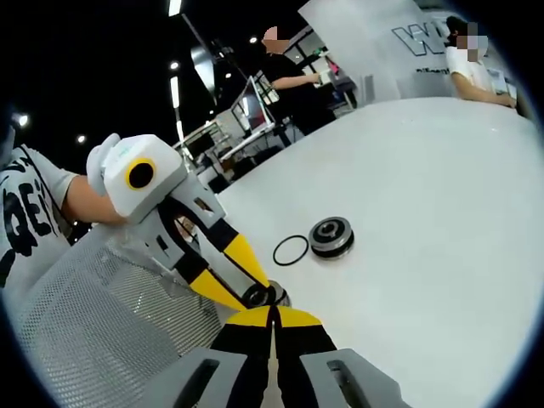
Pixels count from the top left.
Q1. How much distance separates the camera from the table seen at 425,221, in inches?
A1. Approx. 4.7 in

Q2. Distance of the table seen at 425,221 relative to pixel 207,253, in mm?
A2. Approx. 307 mm

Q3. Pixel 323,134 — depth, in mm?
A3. Approx. 553 mm

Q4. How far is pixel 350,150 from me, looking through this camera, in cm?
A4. Approx. 32.1 cm

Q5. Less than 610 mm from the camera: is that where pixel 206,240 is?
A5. Yes

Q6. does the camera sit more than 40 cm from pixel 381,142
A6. No

